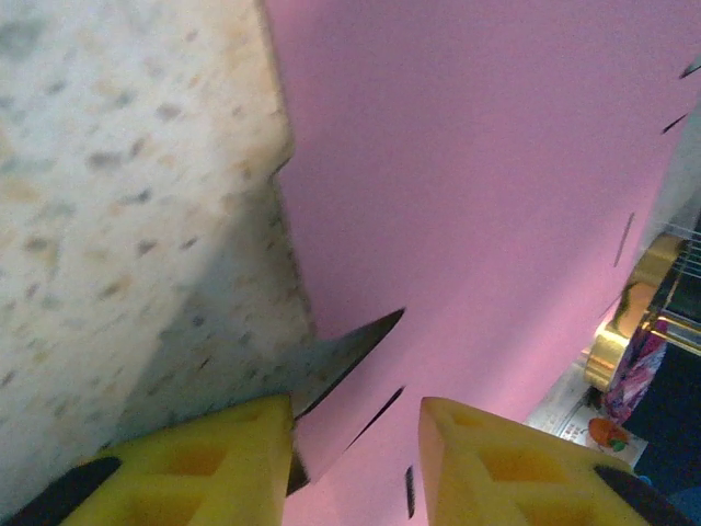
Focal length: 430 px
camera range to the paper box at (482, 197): 11.8 centimeters
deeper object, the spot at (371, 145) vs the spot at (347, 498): the spot at (347, 498)
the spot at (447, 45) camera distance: 8.4 centimeters
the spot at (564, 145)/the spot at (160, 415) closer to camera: the spot at (160, 415)
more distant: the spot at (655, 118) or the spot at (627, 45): the spot at (655, 118)
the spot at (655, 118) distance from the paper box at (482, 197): 15.6 centimeters
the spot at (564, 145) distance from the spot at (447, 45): 8.0 centimeters
